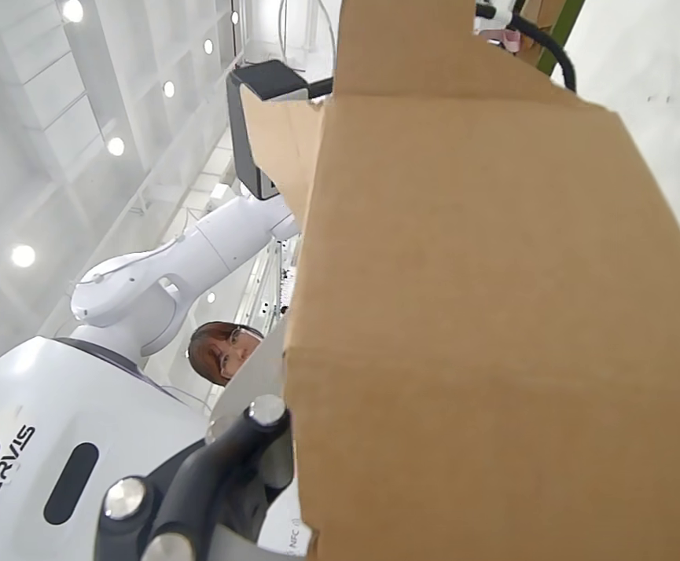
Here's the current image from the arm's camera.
Please report the distance between the lens and point (242, 151). No need to be exact.
Answer: 0.2 meters
Which object has the greater depth, point (176, 49) or point (51, 204)?
Answer: Point (176, 49)
How much distance separates the camera from point (14, 52)? No need to be exact.
Answer: 3.3 meters
Check whether point (310, 49) lies at a greater depth than point (325, 247). Write 1 for yes and 0 for no.
Answer: 1
Camera-to-point (154, 221) range? No need to be exact.
Answer: 5.2 meters
Kindly provide the distance between point (176, 49) and point (242, 151). No need to be exact.
Answer: 6.2 meters
